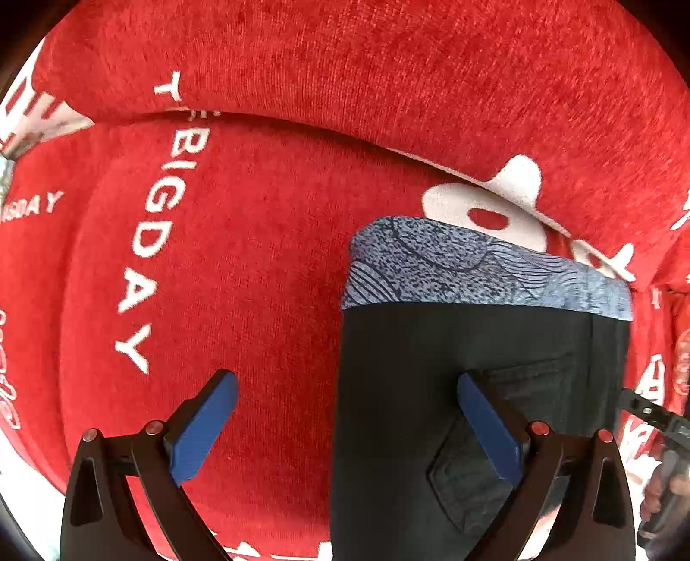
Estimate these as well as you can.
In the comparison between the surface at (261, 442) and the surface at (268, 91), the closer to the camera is the surface at (268, 91).
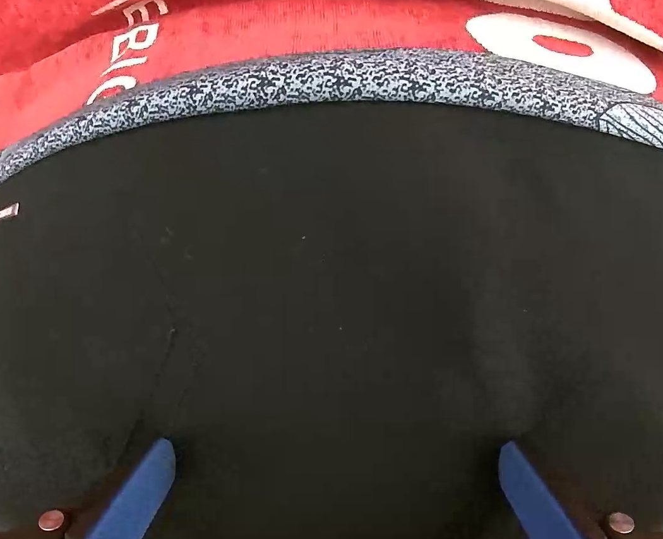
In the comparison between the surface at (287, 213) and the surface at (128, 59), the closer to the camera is the surface at (287, 213).
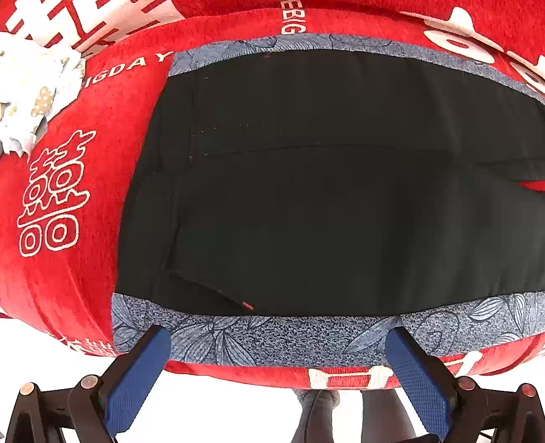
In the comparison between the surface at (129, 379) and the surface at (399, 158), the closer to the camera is the surface at (129, 379).
